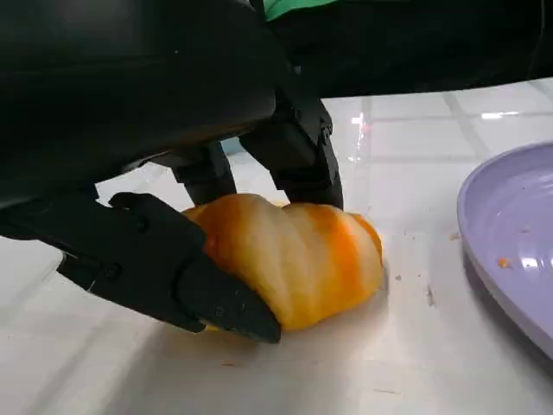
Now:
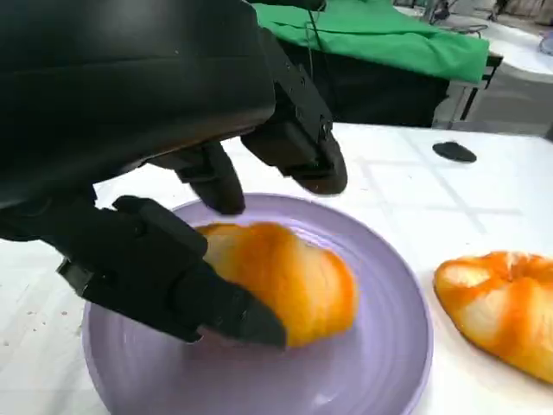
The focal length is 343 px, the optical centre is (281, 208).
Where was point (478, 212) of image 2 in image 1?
out of view
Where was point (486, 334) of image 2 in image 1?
out of view
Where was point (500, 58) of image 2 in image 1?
out of view
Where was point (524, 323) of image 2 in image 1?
out of view
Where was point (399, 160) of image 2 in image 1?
out of view
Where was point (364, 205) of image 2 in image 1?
out of view
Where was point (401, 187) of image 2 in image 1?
out of view
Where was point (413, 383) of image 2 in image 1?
out of view
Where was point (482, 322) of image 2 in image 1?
out of view
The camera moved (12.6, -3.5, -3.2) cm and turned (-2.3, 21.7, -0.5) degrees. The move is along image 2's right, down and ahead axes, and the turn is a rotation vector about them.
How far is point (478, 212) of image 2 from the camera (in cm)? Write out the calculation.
Match in image 1: out of view, so can't triangulate
Estimated depth ≈ 34.8 cm
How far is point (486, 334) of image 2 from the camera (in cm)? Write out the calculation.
Match in image 1: out of view, so can't triangulate
Estimated depth ≈ 20.4 cm
